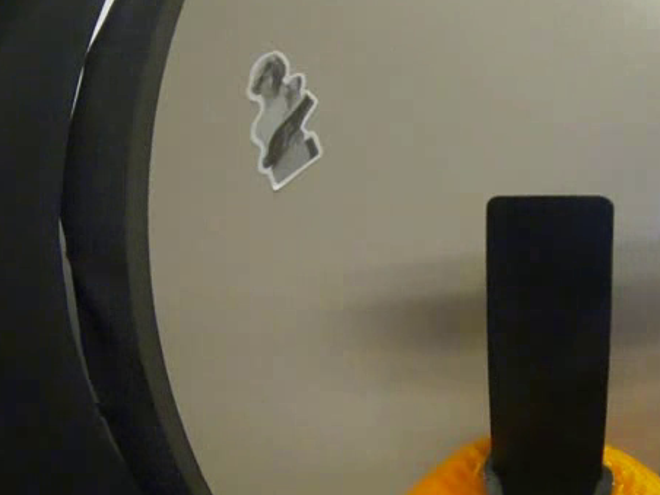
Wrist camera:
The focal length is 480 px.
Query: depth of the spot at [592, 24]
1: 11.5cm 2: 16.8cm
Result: 2
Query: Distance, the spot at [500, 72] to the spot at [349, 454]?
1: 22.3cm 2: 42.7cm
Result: 1
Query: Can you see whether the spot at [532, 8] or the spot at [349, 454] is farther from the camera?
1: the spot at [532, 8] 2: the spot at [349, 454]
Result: 2
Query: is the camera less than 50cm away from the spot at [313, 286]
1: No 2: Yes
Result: 2
